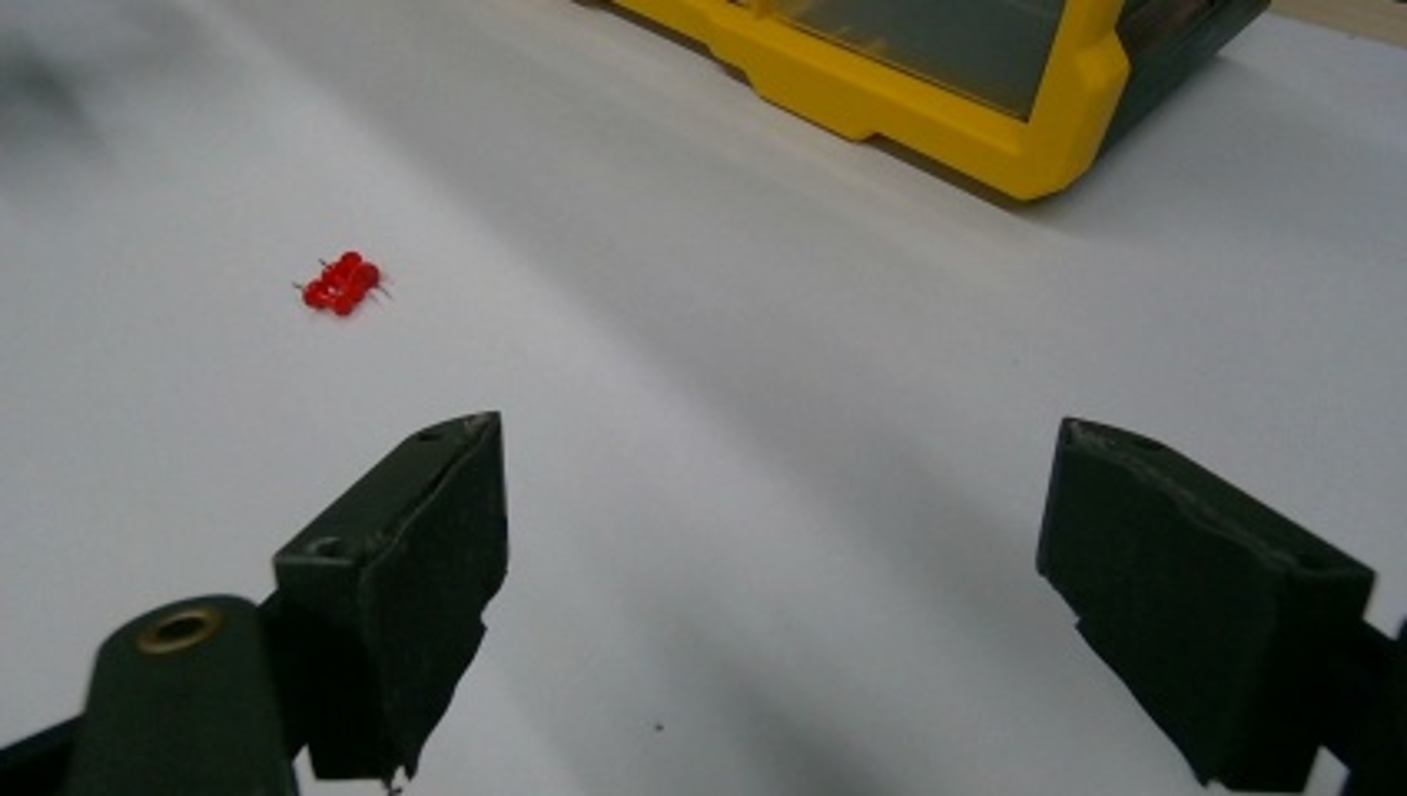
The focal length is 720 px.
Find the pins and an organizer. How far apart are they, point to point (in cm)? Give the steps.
Pins: pixel (343, 283), depth: about 23.5 cm
Organizer: pixel (927, 64), depth: about 24.1 cm
Difference across the image: about 20.7 cm
Depth difference = 24.1 - 23.5 = 0.6 cm
Distance = sqrt(difference across the image^2 + depth difference^2) = sqrt(20.7^2 + 0.6^2) = 20.7 cm
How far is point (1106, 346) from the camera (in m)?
0.201
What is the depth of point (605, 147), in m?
0.276
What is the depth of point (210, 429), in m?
0.209
